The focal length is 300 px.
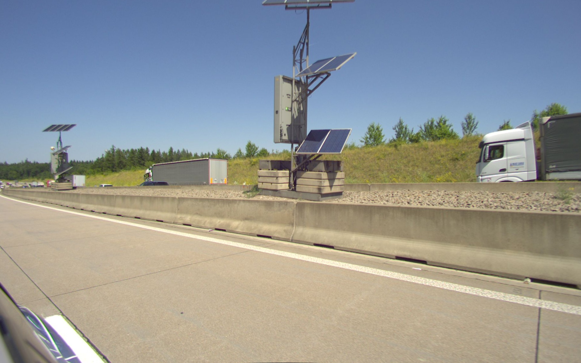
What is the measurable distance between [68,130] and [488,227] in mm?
35056

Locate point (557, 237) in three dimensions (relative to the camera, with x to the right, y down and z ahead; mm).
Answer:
(3933, 796, 4374)

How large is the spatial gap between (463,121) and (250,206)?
34.8 m

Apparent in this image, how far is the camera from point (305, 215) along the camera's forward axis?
7523 mm

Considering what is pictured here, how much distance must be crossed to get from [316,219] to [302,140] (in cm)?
332

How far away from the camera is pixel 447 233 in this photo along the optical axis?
5.39m

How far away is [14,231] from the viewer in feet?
32.6

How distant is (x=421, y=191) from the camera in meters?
8.56

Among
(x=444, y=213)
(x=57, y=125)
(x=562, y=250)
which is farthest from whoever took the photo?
(x=57, y=125)

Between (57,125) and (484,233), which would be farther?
(57,125)

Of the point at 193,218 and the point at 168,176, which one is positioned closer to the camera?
the point at 193,218

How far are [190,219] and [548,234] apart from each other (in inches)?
388

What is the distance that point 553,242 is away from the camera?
441cm

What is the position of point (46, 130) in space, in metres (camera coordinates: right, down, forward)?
(-23.57, -4.74, 29.69)

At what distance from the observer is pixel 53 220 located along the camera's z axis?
13160 mm

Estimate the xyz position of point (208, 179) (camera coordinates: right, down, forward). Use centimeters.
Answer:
(-845, -6, 3270)

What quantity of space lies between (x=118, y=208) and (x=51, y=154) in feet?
70.7

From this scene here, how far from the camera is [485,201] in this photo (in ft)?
21.0

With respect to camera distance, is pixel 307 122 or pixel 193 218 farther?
pixel 193 218

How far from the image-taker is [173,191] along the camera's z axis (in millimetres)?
16310

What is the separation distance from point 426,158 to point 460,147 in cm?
331

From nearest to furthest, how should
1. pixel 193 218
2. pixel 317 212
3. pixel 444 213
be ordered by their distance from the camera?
pixel 444 213, pixel 317 212, pixel 193 218

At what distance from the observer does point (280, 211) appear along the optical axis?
26.6ft
